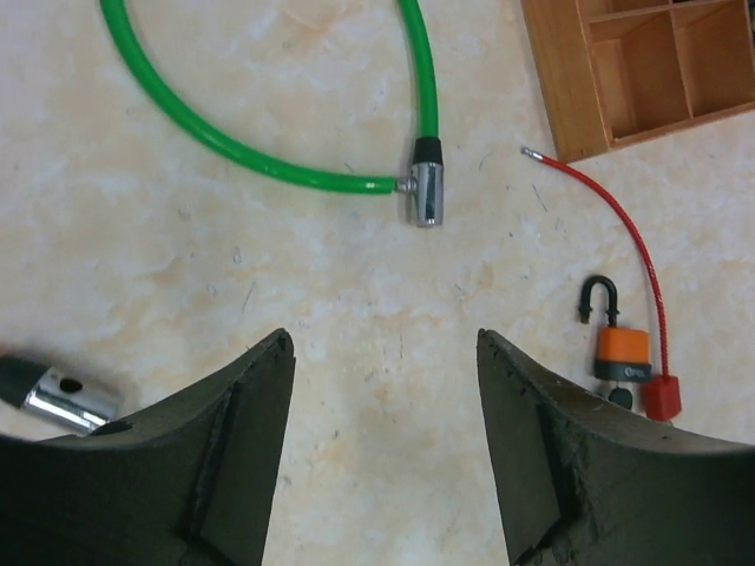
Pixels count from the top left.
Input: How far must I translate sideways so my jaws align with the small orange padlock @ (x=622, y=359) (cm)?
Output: 18.6 right
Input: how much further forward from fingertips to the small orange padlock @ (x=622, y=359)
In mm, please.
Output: 107
